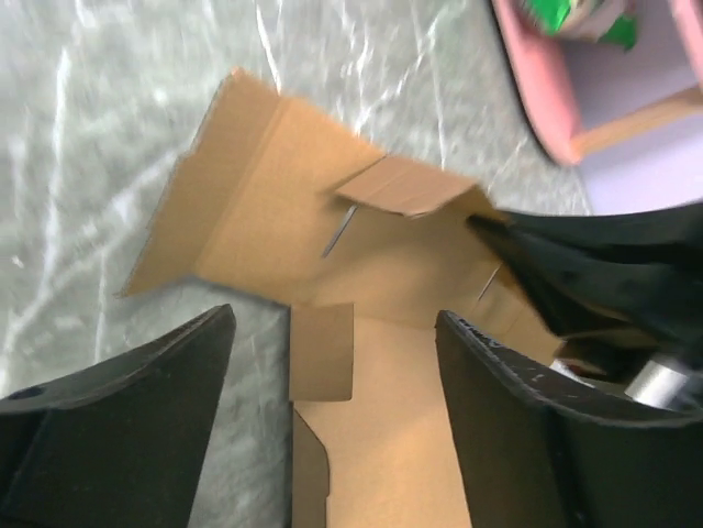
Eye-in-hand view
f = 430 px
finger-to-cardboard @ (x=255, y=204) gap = 0.068 meters
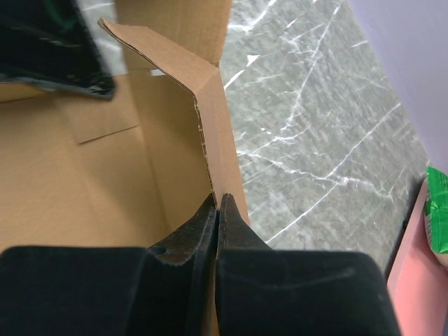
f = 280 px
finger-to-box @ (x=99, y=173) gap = 0.089 meters
